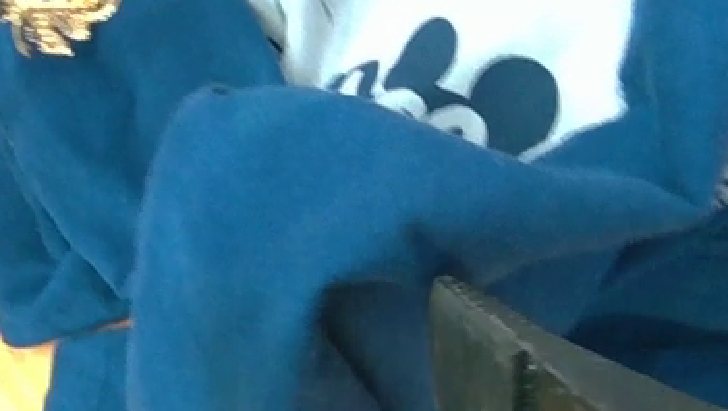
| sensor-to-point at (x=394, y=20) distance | 26.8 cm |
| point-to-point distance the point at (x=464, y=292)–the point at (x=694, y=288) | 9.9 cm |
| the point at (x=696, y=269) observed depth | 20.6 cm |
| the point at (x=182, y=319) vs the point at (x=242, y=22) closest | The point at (x=182, y=319) |
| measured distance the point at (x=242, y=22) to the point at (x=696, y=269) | 15.1 cm |
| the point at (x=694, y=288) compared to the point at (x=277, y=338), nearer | The point at (x=277, y=338) |
